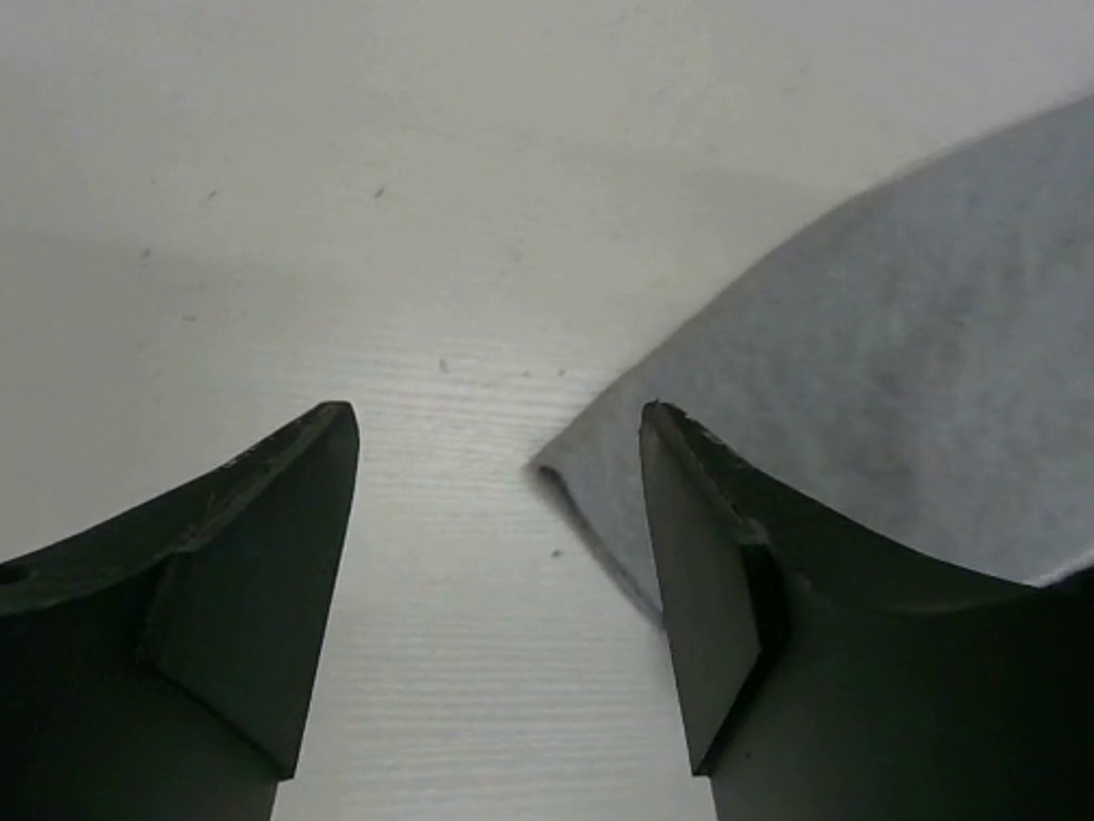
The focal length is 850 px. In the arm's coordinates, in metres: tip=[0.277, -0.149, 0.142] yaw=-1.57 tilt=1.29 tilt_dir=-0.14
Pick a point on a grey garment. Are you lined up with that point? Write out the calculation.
Grey garment: at (978, 360)
Spot straight below the gripper: (332, 524)
Gap right in the picture ≈ 0.287 m
Gap up in the picture ≈ 0.089 m
Picture right, in the arm's axes = (cos(yaw), sin(yaw)) = (cos(-1.57), sin(-1.57)) = (0.001, -1.000)
Picture up, in the arm's axes = (-sin(yaw), cos(yaw)) = (1.000, 0.001)
Move = gap right · picture right + gap up · picture up = 0.287 · (0.001, -1.000) + 0.089 · (1.000, 0.001) = (0.089, -0.287) m
Goal = tip + move = (0.277, -0.149) + (0.089, -0.287) = (0.366, -0.436) m
Length of the move = √(0.089² + (-0.287)²) = 0.300 m
Lined up (within 0.02 m)? 0.300 ≥ 0.02, so no
